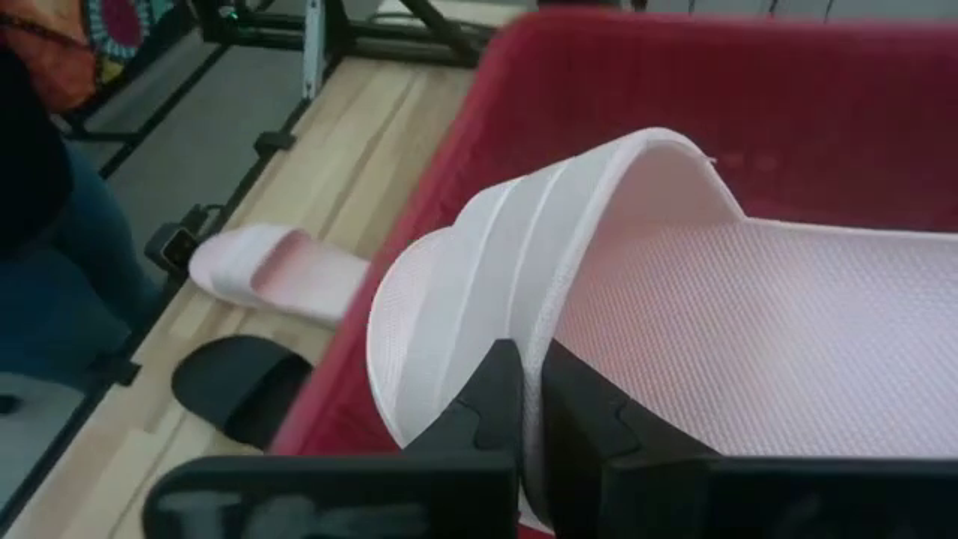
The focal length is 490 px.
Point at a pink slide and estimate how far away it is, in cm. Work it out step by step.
Position in the image: (261, 267)
Opposite edges: (269, 307), (287, 227)
Size in pixels = √((287 − 269)² + (307 − 227)²) = 82 px
Real size ≈ 9.3 cm
Depth = focal length × real size / size in pixels = 490 × 9.3 / 82 = 55.6 cm
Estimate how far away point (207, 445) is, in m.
0.478
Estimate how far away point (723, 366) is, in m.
0.146
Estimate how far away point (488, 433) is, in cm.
6.4
